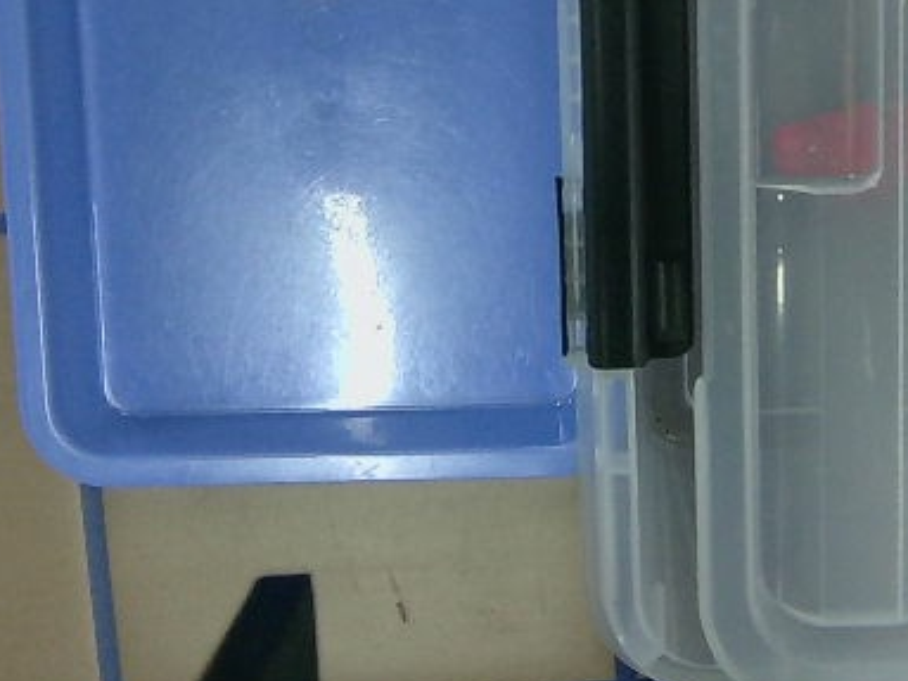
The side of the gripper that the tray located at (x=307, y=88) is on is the left.
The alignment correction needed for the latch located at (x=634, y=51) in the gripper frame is 0.5 centimeters right and 8.0 centimeters up.
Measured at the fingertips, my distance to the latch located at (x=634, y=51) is 17.7 centimeters.
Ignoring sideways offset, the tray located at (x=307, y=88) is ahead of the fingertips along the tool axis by 32.9 centimeters.
